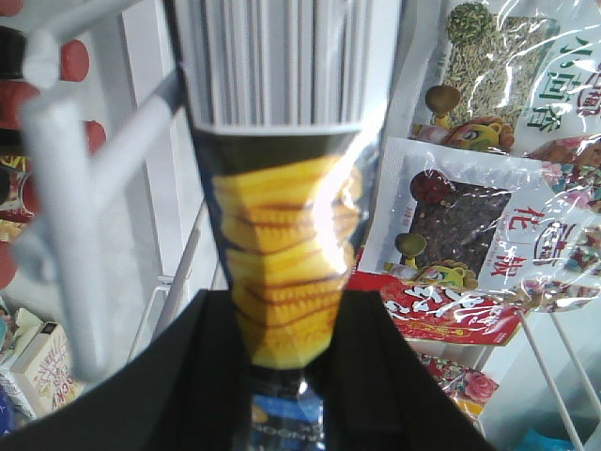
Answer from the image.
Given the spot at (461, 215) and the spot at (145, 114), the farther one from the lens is the spot at (461, 215).
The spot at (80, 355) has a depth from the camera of 3.2 inches.
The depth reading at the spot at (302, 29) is 2.7 inches.
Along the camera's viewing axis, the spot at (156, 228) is 19.7 inches out.
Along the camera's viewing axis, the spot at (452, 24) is 11.7 inches out.
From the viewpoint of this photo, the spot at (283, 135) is 2.9 inches away.
